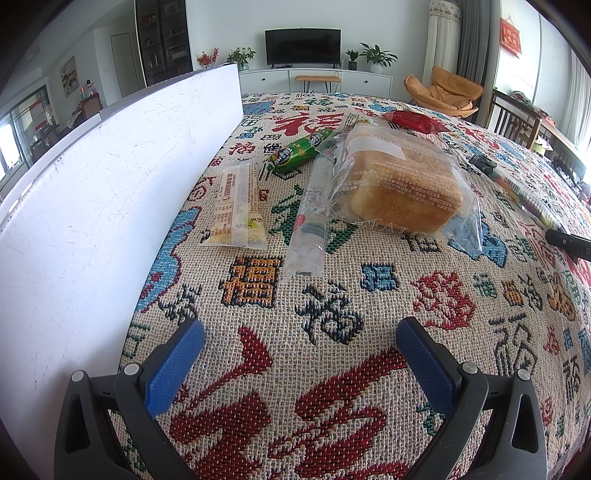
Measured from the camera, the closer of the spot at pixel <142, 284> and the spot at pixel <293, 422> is the spot at pixel <293, 422>.
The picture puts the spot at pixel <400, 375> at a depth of 9.6 centimeters.
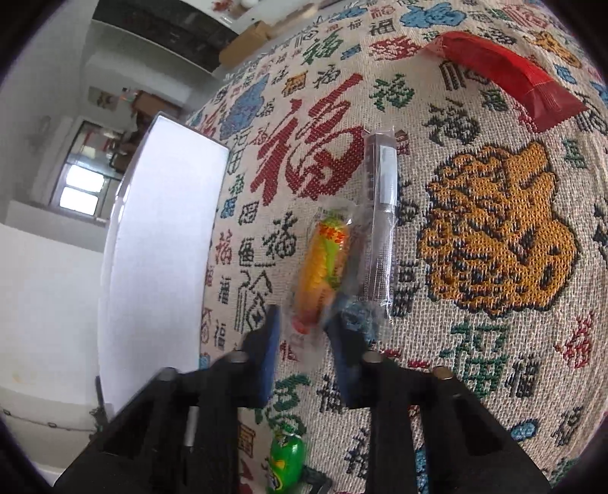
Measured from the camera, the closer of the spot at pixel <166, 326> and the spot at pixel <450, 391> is the spot at pixel <450, 391>.
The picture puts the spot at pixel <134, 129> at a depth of 277.7 centimeters.
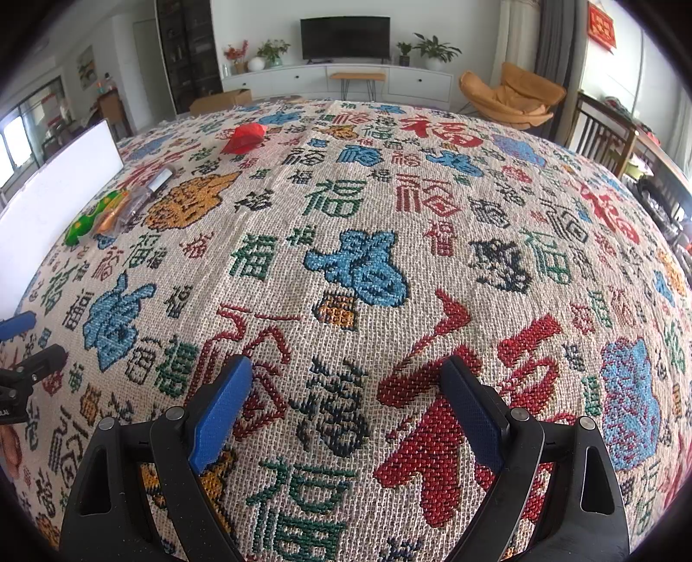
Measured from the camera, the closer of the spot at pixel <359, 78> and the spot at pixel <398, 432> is the spot at pixel <398, 432>.
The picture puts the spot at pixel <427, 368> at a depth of 11.6 centimeters.
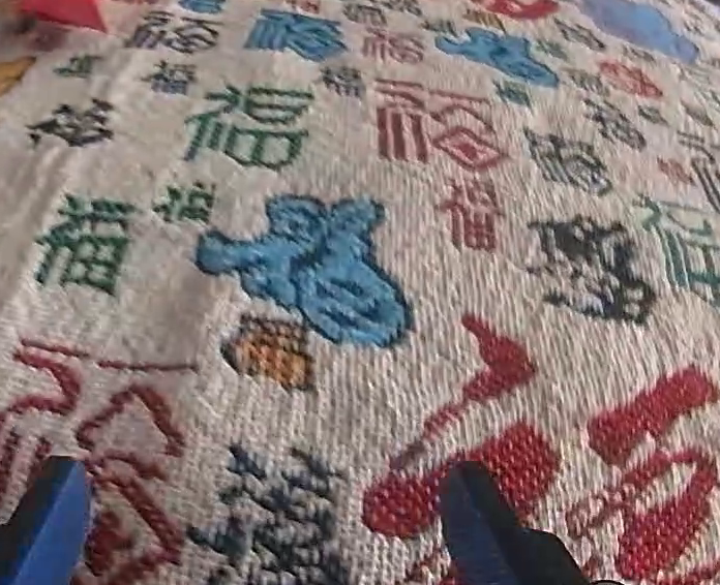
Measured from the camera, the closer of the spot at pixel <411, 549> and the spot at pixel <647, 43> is the spot at pixel <411, 549>.
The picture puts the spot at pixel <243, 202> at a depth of 19.7 centimeters.
